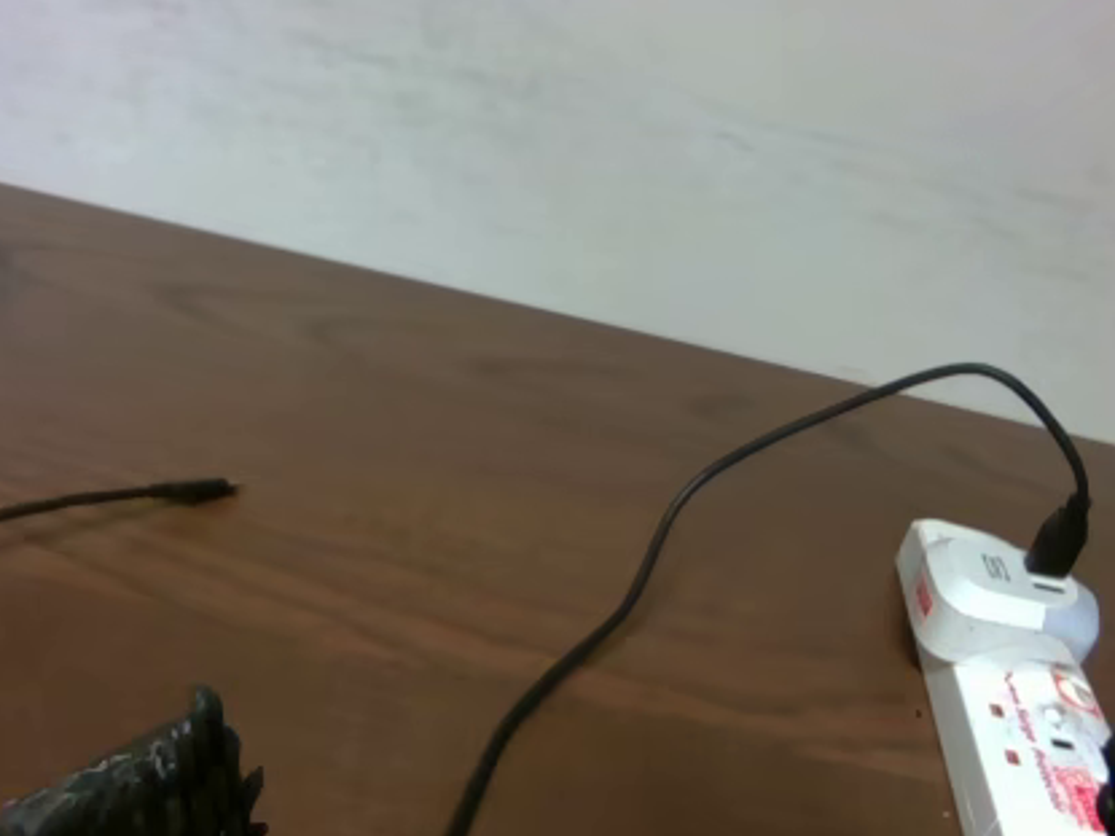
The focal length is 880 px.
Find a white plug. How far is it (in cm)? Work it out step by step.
Position in the image: (1006, 622)
Endpoints: (947, 759), (1103, 721)
Apparent size = sqrt((1103 - 947)**2 + (759 - 721)**2) = 161 px
True size ~ 6.1 cm
Depth = focal length * true size / apparent size = 880 * 6.1 / 161 = 33.3 cm
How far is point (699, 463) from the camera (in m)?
0.481
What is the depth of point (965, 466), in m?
0.534
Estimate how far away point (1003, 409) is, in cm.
61.7
